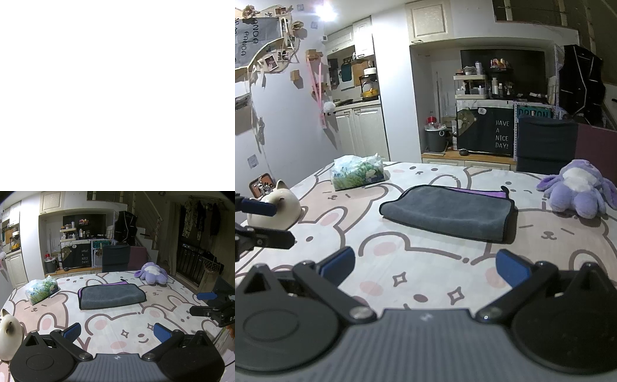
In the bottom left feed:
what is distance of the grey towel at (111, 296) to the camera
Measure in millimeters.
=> Measured from the camera, the grey towel at (111, 296) is 505 mm away.
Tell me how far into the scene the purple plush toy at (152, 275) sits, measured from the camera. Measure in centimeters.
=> In this image, the depth of the purple plush toy at (152, 275) is roughly 62.9 cm.
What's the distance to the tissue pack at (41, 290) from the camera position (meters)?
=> The distance between the lens and the tissue pack at (41, 290) is 0.436 m.
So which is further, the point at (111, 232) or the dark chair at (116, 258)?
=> Between the point at (111, 232) and the dark chair at (116, 258), the object deeper in the scene is the point at (111, 232).
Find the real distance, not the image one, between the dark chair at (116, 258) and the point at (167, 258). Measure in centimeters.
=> As the crow flies, the dark chair at (116, 258) to the point at (167, 258) is 232.4 cm.
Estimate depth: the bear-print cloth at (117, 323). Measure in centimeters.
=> The camera is separated from the bear-print cloth at (117, 323) by 38.9 cm.
